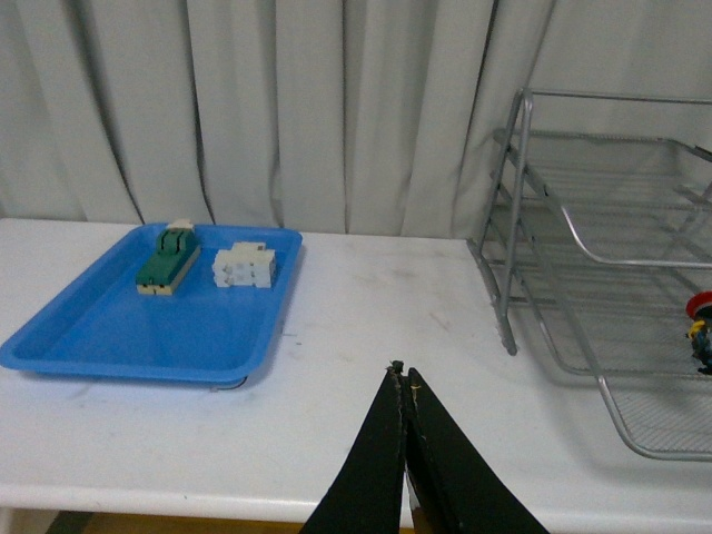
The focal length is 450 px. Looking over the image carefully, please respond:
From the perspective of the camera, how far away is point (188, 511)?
348 mm

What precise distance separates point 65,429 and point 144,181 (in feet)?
1.398

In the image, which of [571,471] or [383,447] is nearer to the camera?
[383,447]

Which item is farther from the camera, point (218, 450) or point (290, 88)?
point (290, 88)

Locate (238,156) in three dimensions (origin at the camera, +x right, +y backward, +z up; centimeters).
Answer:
(-17.6, -66.7, 17.6)

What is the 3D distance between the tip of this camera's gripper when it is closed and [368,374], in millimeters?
381

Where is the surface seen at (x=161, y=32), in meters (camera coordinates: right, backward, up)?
(-0.258, -0.585, 0.320)

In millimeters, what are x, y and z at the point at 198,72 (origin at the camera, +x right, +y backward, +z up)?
(-213, -599, 272)

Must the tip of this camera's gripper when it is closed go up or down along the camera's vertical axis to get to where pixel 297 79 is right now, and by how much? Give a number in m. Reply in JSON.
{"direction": "up", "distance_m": 0.282}

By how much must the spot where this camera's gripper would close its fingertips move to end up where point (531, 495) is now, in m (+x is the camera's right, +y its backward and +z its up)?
(0.132, -0.253, -0.158)

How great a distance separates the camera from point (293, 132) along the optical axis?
0.637 m

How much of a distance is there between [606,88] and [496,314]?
0.348 m

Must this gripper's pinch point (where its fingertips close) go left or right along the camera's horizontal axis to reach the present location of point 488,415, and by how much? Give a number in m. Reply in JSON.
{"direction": "right", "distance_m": 0.119}

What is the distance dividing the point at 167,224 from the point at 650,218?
742 mm

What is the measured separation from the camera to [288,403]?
432 millimetres

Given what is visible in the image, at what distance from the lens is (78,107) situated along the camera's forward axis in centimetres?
63.3

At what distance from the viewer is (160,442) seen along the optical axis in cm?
38.8

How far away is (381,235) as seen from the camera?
29.53 inches

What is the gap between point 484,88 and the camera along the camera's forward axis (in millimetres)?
594

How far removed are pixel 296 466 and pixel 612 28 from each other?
0.636 metres

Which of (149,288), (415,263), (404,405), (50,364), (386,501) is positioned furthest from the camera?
(415,263)

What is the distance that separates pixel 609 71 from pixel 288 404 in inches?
23.21

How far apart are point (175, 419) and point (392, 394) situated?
0.386m

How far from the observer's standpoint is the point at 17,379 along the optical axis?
17.74 inches

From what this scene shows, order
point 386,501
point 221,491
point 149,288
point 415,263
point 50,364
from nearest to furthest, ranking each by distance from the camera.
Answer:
point 386,501 < point 221,491 < point 50,364 < point 149,288 < point 415,263

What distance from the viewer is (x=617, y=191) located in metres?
0.656

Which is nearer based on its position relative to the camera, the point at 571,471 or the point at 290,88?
the point at 571,471
